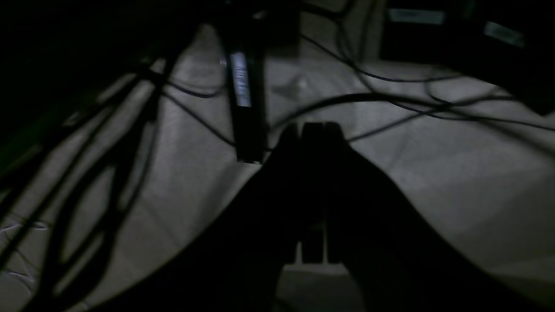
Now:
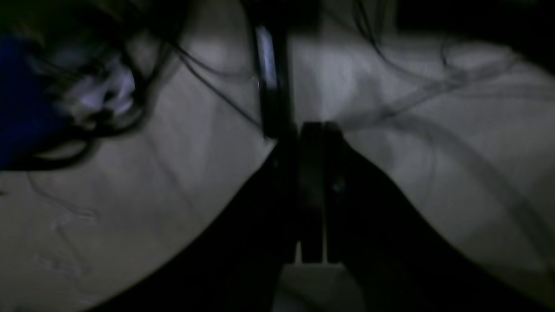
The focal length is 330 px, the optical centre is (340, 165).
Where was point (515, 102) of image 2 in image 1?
[494, 130]
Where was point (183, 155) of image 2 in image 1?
[146, 168]
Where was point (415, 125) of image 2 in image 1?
[394, 148]
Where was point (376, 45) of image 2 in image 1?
[359, 72]
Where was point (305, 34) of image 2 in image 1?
[283, 57]
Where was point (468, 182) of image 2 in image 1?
[444, 201]
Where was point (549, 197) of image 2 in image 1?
[518, 216]
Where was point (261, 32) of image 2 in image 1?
[233, 50]
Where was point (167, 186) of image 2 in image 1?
[130, 199]
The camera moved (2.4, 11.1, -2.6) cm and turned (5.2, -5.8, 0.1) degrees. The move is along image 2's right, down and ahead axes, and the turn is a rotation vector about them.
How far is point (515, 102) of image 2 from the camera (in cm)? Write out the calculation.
Same point in image 1: (494, 130)
Lens distortion: small
Corrected for the turn = (494, 130) rotated by (-5.2, 5.8, -0.1) degrees = (536, 159)
Parallax in y = 159 − 102 = 57 px
Pixels from centre = 159 − 165 = -6 px
Depth = (focal length × move down − pixels from centre × move ahead) / parallax = (330 × 11.1 − (-6) × (-2.6)) / 57 = (3663 − 15.6) / 57 = 3647.4 / 57 = 64.0 cm
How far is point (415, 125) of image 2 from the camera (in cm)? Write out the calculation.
Same point in image 1: (394, 148)
Lens distortion: small
Corrected for the turn = (394, 148) rotated by (-5.2, 5.8, -0.1) degrees = (429, 178)
Parallax in y = 178 − 125 = 53 px
Pixels from centre = 178 − 165 = 13 px
Depth = (focal length × move down − pixels from centre × move ahead) / parallax = (330 × 11.1 − 13 × (-2.6)) / 53 = (3663 − (-33.8)) / 53 = 3696.8 / 53 = 69.8 cm
